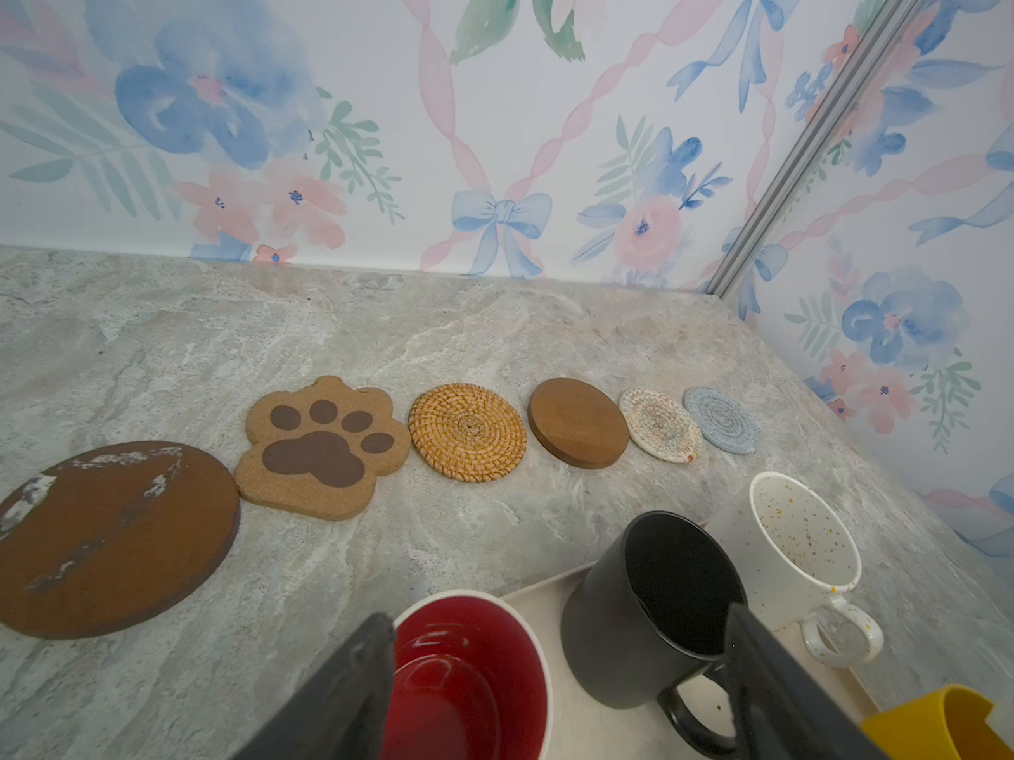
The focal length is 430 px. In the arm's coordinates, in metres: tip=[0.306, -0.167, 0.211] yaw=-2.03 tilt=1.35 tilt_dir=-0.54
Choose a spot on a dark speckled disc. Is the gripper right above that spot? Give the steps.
Dark speckled disc: at (102, 537)
Spot straight below the gripper: below the image
Offset right in the image ≈ -0.196 m
Offset up in the image ≈ 0.095 m
Image right, in the arm's axes = (cos(yaw), sin(yaw)) = (cos(-2.03), sin(-2.03)) = (-0.443, -0.896)
Image up, in the arm's axes = (-sin(yaw), cos(yaw)) = (0.896, -0.443)
Move = offset right × image right + offset up × image up = -0.196 × (-0.443, -0.896) + 0.095 × (0.896, -0.443) = (0.172, 0.134) m
Target = tip + move = (0.306, -0.167) + (0.172, 0.134) = (0.478, -0.033) m
Distance to move = √(0.172² + 0.134²) = 0.218 m
Lined up (within 0.02 m)? 0.218 ≥ 0.02, so no
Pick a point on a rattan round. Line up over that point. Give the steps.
Rattan round: at (468, 431)
Spot straight below the gripper: below the image
Offset right in the image ≈ -0.011 m
Offset up in the image ≈ 0.231 m
Image right, in the arm's axes = (cos(yaw), sin(yaw)) = (cos(-2.03), sin(-2.03)) = (-0.443, -0.896)
Image up, in the arm's axes = (-sin(yaw), cos(yaw)) = (0.896, -0.443)
Move = offset right × image right + offset up × image up = -0.011 × (-0.443, -0.896) + 0.231 × (0.896, -0.443) = (0.212, -0.092) m
Target = tip + move = (0.306, -0.167) + (0.212, -0.092) = (0.518, -0.259) m
Distance to move = √(0.212² + (-0.092)²) = 0.231 m
Lined up already (within 0.02 m)? 0.231 ≥ 0.02, so no
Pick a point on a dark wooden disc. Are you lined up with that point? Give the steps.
Dark wooden disc: at (577, 423)
Spot straight below the gripper: below the image
Offset right in the image ≈ 0.096 m
Offset up in the image ≈ 0.269 m
Image right, in the arm's axes = (cos(yaw), sin(yaw)) = (cos(-2.03), sin(-2.03)) = (-0.443, -0.896)
Image up, in the arm's axes = (-sin(yaw), cos(yaw)) = (0.896, -0.443)
Move = offset right × image right + offset up × image up = 0.096 × (-0.443, -0.896) + 0.269 × (0.896, -0.443) = (0.198, -0.205) m
Target = tip + move = (0.306, -0.167) + (0.198, -0.205) = (0.504, -0.372) m
Distance to move = √(0.198² + (-0.205)²) = 0.285 m
Lined up (within 0.02 m)? 0.285 ≥ 0.02, so no
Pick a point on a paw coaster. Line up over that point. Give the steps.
Paw coaster: at (322, 448)
Spot straight below the gripper: below the image
Offset right in the image ≈ -0.115 m
Offset up in the image ≈ 0.181 m
Image right, in the arm's axes = (cos(yaw), sin(yaw)) = (cos(-2.03), sin(-2.03)) = (-0.443, -0.896)
Image up, in the arm's axes = (-sin(yaw), cos(yaw)) = (0.896, -0.443)
Move = offset right × image right + offset up × image up = -0.115 × (-0.443, -0.896) + 0.181 × (0.896, -0.443) = (0.213, 0.023) m
Target = tip + move = (0.306, -0.167) + (0.213, 0.023) = (0.519, -0.144) m
Distance to move = √(0.213² + 0.023²) = 0.214 m
Lined up already (within 0.02 m)? 0.214 ≥ 0.02, so no
